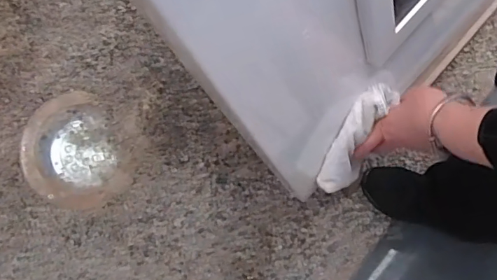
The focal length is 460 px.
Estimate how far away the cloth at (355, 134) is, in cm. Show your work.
Endpoints: (386, 84), (327, 193)
True size ≈ 14.0 cm
Size in the image = sqrt((386 - 327)^2 + (193 - 84)^2) = 124 px
Depth = focal length * true size / size in the image = 460 * 14.0 / 124 = 51.9 cm
